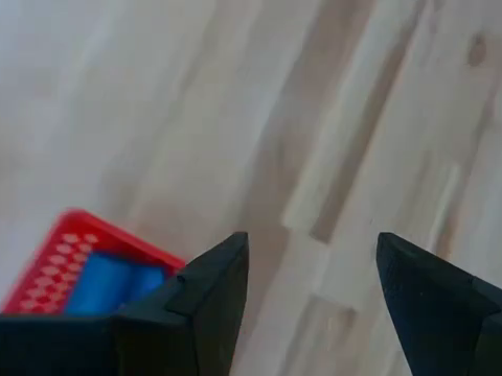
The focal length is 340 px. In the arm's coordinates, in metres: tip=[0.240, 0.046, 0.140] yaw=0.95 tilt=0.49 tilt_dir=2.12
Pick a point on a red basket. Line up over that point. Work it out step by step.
Red basket: pixel (50, 267)
Where the gripper would land: (260, 235)
Gap right in the image ≈ -0.129 m
Gap up in the image ≈ -0.016 m
Image right, in the arm's axes = (cos(yaw), sin(yaw)) = (cos(0.95), sin(0.95)) = (0.582, 0.813)
Image up, in the arm's axes = (-sin(yaw), cos(yaw)) = (-0.813, 0.582)
Move = gap right * image right + gap up * image up = -0.129 * (0.582, 0.813) + (-0.016) * (-0.813, 0.582) = (-0.062, -0.114) m
Goal = tip + move = (0.240, 0.046) + (-0.062, -0.114) = (0.178, -0.068) m
Distance to move = sqrt((-0.062)^2 + (-0.114)^2) = 0.130 m
Lined up before the move (within 0.02 m)? 0.130 >= 0.02, so no
